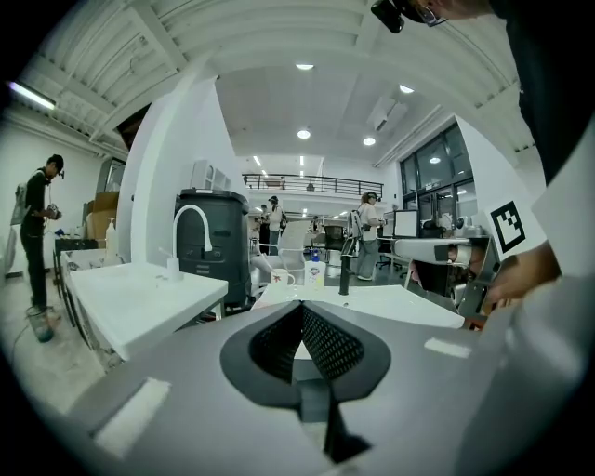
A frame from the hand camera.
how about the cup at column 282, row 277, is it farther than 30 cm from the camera yes
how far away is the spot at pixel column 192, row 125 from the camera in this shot 152.7 cm
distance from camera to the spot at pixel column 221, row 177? 245.6 cm
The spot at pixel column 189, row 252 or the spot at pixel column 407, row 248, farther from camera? the spot at pixel column 189, row 252
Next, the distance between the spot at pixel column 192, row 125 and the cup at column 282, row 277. 263.9 cm
